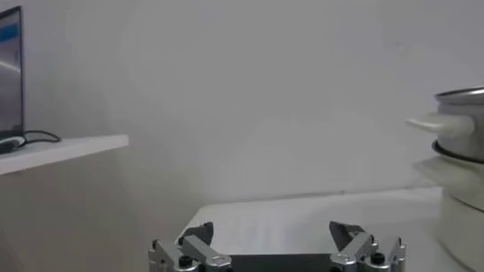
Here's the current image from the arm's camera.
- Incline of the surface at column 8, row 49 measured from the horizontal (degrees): 75
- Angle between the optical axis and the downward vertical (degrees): 84
